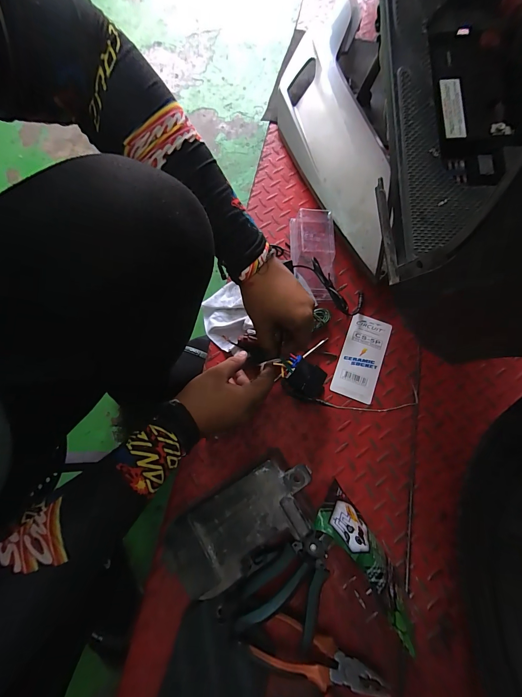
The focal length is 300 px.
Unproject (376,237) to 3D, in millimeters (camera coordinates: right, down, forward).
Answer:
(200, -193, 523)

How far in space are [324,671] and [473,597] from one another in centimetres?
21.7

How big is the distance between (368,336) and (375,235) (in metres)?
0.176

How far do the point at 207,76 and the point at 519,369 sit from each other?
3.835 feet

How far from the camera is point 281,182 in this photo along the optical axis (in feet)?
2.054

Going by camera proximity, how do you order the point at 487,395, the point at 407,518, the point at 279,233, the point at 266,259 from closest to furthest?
1. the point at 266,259
2. the point at 407,518
3. the point at 487,395
4. the point at 279,233

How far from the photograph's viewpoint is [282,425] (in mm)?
482

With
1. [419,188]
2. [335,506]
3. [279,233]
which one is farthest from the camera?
[279,233]

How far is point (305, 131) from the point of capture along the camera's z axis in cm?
61.9

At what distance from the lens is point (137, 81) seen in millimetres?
268

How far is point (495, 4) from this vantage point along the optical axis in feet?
0.999

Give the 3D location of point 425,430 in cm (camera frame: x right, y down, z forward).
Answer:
(26.2, 13.1, 48.7)

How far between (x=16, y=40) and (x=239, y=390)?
1.138 ft

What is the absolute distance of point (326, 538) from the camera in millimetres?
419

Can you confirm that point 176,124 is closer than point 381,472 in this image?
Yes

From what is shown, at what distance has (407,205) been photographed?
0.285 metres

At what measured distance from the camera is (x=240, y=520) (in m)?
0.357

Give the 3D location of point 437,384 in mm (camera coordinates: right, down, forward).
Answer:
(296, 59, 510)

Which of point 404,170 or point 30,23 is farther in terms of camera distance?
point 404,170

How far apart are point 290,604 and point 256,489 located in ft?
0.615

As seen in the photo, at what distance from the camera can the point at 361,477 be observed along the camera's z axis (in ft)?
1.518

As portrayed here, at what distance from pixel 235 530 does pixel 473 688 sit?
0.367 meters

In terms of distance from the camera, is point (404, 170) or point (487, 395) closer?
point (404, 170)
